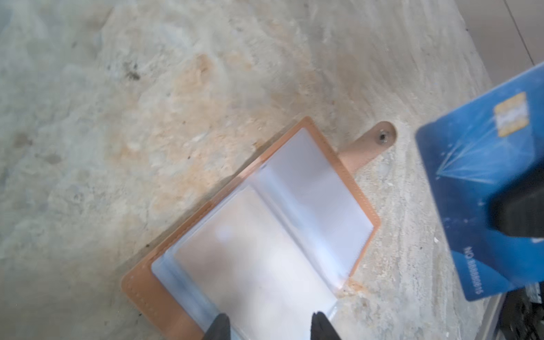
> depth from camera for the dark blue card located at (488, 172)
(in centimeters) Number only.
8.4
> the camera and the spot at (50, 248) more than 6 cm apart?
Yes.
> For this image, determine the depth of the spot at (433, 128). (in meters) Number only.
0.081
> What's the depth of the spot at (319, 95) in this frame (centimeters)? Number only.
21.3
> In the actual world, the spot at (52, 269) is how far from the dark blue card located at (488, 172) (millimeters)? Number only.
179
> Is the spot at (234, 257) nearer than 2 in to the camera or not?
No.
